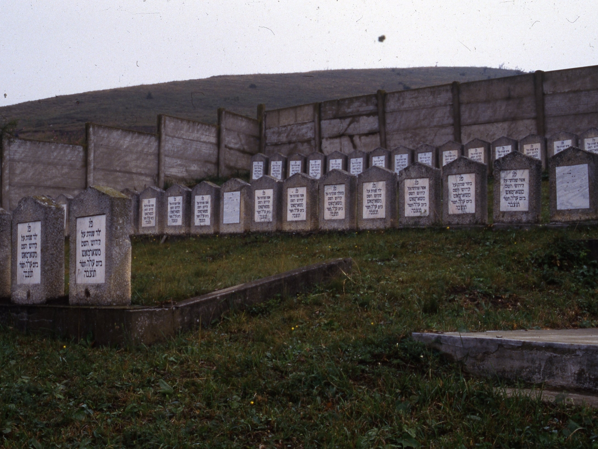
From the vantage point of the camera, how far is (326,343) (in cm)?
430

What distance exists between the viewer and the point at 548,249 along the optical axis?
22.8ft

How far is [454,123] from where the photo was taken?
19.0 meters

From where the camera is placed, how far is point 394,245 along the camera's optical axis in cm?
850

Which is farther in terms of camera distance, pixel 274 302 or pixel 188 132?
pixel 188 132

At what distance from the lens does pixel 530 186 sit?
891 centimetres

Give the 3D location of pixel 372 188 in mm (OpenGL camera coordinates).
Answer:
(1334, 652, -10197)

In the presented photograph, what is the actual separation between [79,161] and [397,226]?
1096 cm

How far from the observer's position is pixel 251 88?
6685 cm

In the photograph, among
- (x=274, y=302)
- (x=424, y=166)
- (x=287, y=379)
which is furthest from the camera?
(x=424, y=166)

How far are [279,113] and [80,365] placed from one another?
62.2 feet

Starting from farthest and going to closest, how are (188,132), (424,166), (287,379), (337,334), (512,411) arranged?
(188,132) → (424,166) → (337,334) → (287,379) → (512,411)

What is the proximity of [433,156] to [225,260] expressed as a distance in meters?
10.6

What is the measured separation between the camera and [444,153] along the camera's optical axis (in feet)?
57.1

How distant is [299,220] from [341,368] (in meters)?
7.14

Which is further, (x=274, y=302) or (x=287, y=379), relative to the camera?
(x=274, y=302)

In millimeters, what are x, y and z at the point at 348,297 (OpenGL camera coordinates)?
(517, -760, -5854)

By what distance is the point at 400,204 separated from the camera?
398 inches

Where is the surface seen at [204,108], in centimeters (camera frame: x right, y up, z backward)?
(-949, 1162, -5587)

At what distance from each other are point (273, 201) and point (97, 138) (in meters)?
8.51

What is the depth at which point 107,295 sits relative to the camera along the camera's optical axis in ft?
17.9

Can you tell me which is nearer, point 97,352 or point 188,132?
point 97,352

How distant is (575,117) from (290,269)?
13818 mm
